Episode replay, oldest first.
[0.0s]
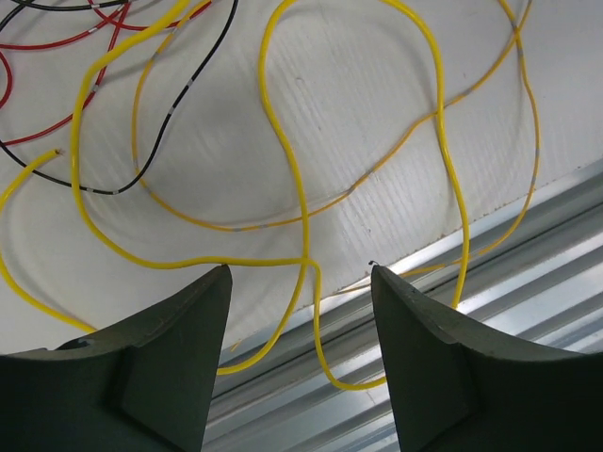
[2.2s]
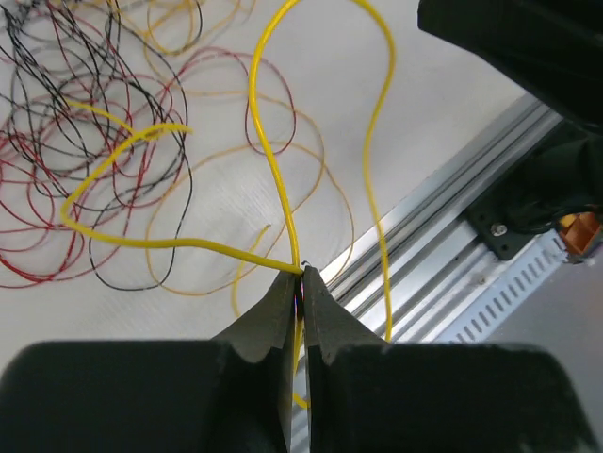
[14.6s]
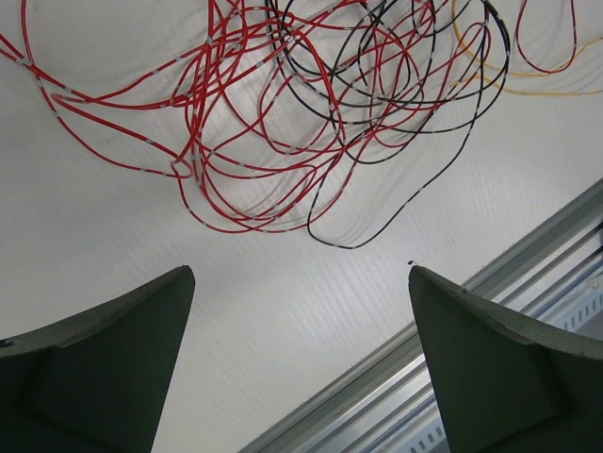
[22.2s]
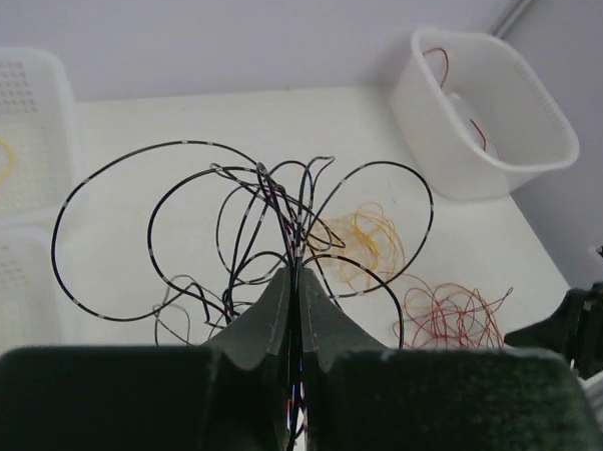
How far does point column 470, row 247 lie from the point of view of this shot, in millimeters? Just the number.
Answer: 734
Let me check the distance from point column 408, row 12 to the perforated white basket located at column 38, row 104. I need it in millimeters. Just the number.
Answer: 639
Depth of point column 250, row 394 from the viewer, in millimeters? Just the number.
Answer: 48
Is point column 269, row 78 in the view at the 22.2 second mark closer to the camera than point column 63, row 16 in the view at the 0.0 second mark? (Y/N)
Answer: N
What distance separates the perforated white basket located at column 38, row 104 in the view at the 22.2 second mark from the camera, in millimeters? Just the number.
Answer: 568
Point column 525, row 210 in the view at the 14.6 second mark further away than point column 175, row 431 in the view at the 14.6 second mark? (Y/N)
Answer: Y
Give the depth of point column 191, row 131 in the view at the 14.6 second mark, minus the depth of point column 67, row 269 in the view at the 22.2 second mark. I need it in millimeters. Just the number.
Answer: -290
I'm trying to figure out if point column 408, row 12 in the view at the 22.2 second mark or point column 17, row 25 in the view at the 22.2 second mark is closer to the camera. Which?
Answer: point column 17, row 25 in the view at the 22.2 second mark
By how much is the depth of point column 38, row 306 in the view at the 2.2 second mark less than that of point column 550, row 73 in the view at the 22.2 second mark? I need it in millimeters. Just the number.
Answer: 480
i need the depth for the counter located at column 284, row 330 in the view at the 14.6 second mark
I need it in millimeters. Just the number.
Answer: 275
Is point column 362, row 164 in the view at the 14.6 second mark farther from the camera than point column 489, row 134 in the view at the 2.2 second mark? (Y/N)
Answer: N
